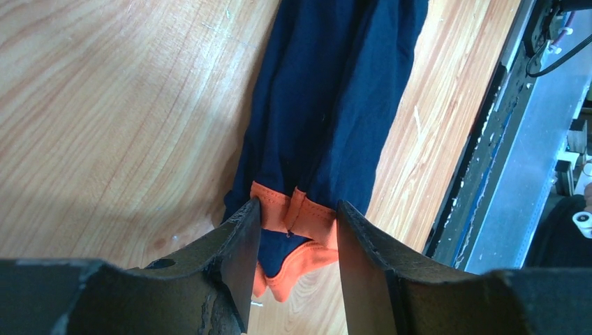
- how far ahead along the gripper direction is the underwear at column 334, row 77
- 5.0 cm
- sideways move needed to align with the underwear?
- 1.7 cm to the right
